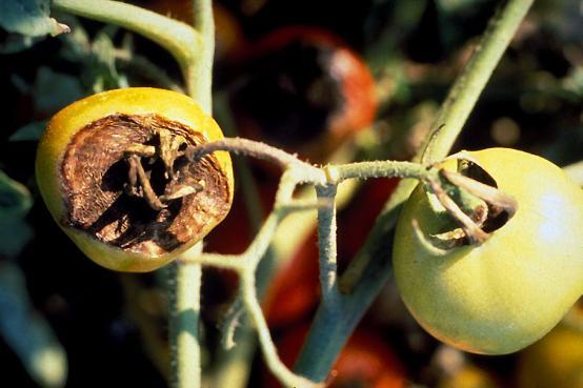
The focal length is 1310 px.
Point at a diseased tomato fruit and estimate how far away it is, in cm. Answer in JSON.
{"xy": [134, 176], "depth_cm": 36.1}
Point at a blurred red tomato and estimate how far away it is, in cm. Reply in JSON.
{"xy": [303, 92], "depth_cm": 51.9}
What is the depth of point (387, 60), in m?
0.559
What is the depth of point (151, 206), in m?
0.363
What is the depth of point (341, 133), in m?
0.530
